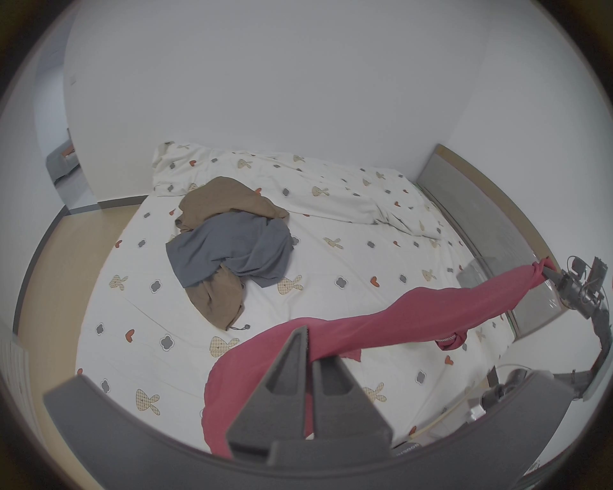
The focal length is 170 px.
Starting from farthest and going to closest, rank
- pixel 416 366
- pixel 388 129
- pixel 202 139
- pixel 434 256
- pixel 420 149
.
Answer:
pixel 420 149
pixel 388 129
pixel 202 139
pixel 434 256
pixel 416 366

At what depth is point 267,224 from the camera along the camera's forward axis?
501 millimetres

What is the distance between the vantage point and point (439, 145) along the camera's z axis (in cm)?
102.8

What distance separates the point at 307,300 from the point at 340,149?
3.305 ft

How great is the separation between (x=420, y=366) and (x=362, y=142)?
125.6 centimetres

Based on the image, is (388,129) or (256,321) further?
(388,129)

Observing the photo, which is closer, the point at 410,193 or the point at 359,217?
the point at 359,217

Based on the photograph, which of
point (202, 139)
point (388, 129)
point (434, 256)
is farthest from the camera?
point (388, 129)

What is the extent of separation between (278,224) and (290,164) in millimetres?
594

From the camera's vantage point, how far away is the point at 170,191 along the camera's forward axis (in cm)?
65.6

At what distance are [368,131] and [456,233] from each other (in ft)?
3.083

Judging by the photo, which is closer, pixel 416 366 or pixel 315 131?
pixel 416 366

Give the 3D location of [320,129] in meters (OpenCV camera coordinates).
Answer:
(0.087, -0.725, 0.903)

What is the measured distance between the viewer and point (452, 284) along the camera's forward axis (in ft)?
2.016

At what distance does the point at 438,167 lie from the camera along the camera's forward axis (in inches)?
41.46

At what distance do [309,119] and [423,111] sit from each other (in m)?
0.854

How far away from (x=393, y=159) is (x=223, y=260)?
135.9 cm

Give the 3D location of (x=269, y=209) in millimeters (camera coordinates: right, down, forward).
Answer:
(-116, -115, 512)

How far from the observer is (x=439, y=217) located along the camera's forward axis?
1.001 m

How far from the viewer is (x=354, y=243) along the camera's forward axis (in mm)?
675

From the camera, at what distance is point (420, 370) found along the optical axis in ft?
1.221

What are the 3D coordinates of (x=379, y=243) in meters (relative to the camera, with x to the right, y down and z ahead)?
(0.325, -0.009, 0.702)

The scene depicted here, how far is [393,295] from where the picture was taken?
1.764ft
